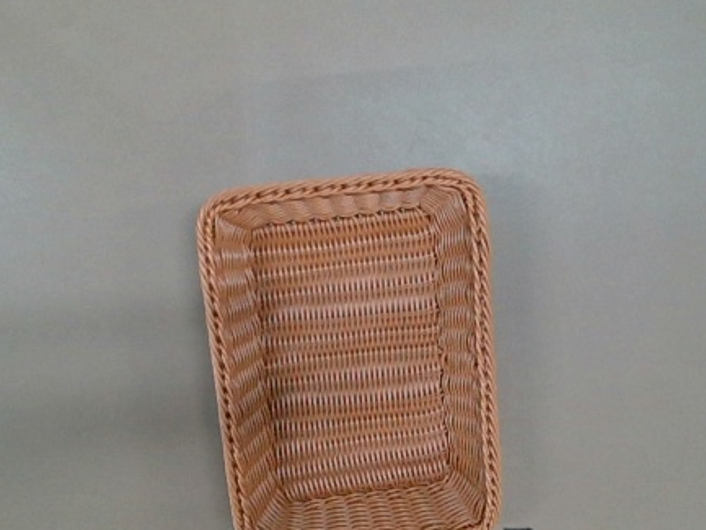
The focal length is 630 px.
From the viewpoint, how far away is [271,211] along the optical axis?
0.573 m

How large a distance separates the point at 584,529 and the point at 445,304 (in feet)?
0.920

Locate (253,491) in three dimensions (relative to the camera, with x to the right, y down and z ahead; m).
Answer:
(-0.093, 0.213, 0.579)

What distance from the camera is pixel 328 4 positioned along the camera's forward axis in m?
0.581

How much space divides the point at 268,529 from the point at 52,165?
0.396 meters

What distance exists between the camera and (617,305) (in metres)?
0.604

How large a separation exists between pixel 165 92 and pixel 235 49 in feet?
0.245

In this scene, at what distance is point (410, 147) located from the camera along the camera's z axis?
0.592 metres

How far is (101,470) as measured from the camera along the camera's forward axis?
0.619 meters

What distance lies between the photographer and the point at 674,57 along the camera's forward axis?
58.4 centimetres

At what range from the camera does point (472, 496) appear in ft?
1.917

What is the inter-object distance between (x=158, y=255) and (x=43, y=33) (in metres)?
0.221

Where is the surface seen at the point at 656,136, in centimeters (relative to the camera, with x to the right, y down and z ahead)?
(28.1, -11.9, 59.0)

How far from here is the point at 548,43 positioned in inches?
22.95

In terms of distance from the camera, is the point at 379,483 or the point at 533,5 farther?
the point at 379,483

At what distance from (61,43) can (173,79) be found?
105mm

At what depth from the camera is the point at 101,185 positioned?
59.5 centimetres

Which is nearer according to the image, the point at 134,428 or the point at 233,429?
the point at 233,429

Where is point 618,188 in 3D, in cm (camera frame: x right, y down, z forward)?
(24.9, -7.1, 59.5)

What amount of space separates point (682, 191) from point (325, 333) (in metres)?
0.363

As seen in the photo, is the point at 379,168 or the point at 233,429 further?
the point at 379,168
